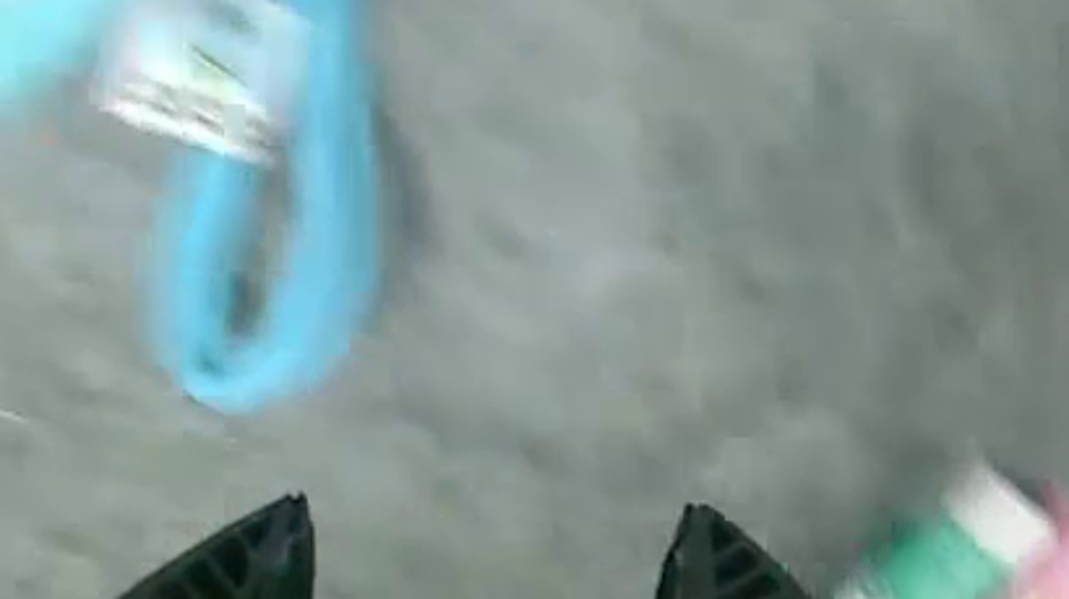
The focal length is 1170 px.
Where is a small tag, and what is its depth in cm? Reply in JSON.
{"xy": [209, 53], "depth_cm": 21.7}
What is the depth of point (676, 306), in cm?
24.0
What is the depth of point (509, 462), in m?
0.25
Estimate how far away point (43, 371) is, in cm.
24.0
